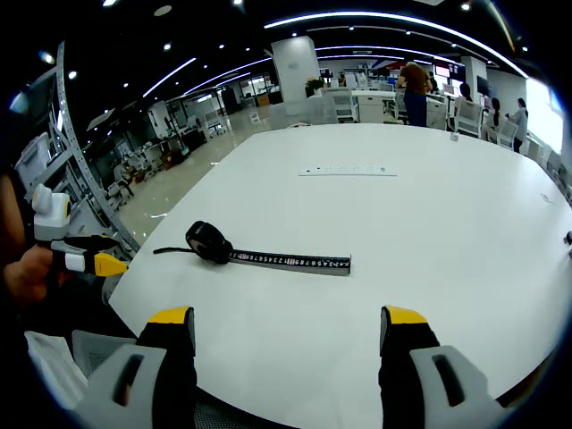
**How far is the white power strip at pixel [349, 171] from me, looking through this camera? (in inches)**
21.1in.

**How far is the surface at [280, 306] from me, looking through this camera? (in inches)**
10.9in.

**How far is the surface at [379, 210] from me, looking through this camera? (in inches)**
15.2in.

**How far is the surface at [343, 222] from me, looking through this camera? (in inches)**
15.1in.

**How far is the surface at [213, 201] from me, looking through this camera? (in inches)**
22.3in.

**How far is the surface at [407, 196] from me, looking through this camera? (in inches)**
15.8in.

